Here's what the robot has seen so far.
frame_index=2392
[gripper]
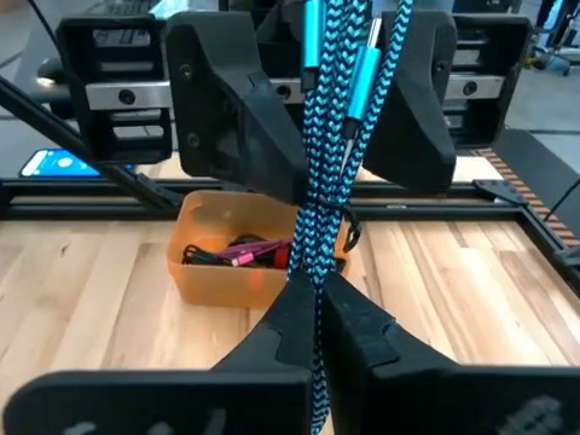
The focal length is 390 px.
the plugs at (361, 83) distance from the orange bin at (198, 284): 329 millimetres
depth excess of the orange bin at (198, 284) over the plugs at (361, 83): 293 millimetres
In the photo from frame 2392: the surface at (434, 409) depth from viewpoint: 44 millimetres
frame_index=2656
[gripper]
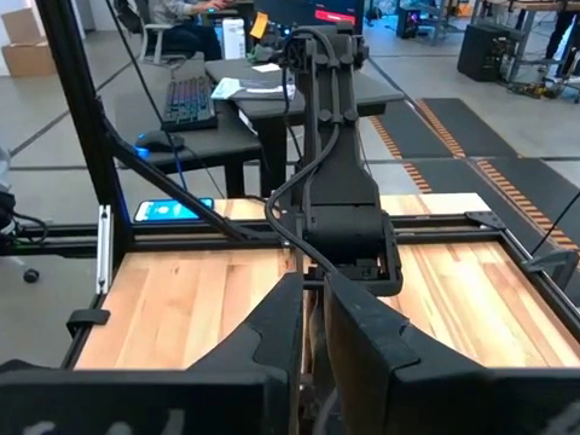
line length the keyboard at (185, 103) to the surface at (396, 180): 1832 millimetres
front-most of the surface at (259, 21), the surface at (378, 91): the surface at (378, 91)
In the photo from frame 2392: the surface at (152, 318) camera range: 400 millimetres
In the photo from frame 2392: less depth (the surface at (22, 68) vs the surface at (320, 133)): the surface at (320, 133)
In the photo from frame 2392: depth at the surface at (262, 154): 112 millimetres
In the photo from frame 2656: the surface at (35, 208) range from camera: 2376 millimetres
